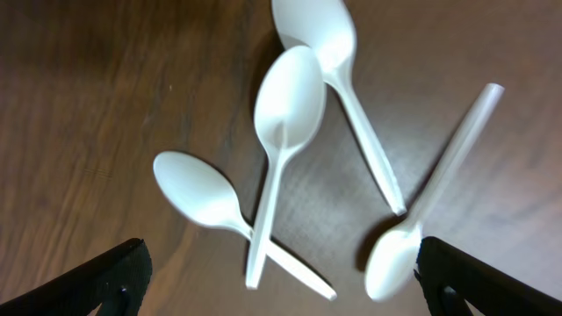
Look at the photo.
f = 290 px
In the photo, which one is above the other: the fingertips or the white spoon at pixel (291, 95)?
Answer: the white spoon at pixel (291, 95)
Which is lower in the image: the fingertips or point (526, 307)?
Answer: point (526, 307)
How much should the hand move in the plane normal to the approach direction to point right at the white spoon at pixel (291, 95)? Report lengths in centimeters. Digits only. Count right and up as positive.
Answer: [0.7, 3.6]
